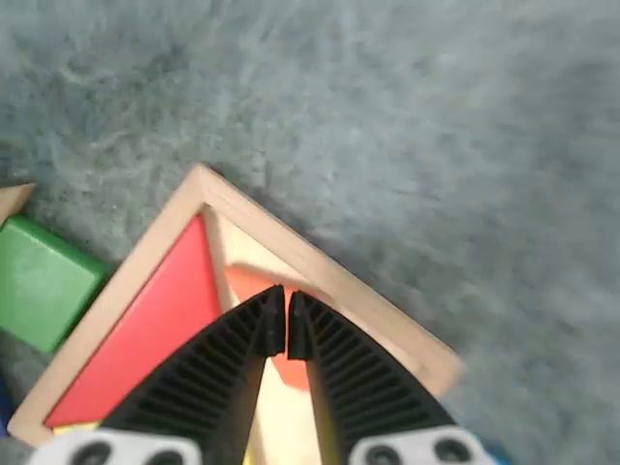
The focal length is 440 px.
Prompt: For this image, determine the depth of the surface at (445, 163). Reply in plain English.
Response: 166 mm.

Prompt: The surface at (230, 403) from the surface at (434, 56), distance? Reply in plain English.
Response: Straight line: 138 mm.

Prompt: If I'm looking through this camera, how far away is the surface at (437, 20)? Reply in plain English.
Response: 160 mm, roughly.

Prompt: What's the camera's distance to the surface at (434, 56)? Reply in plain English.
Response: I'd say 161 mm.

Prompt: Please report the distance between the lens and the surface at (448, 213). Reply in plain English.
Response: Looks like 168 mm.

Prompt: Please report the distance between the lens and the surface at (21, 433). Reply in plain English.
Response: That's 159 mm.

Prompt: Determine whether the surface at (530, 205) or the surface at (230, 403) is closer to the camera. Reply in plain English.
Response: The surface at (230, 403).

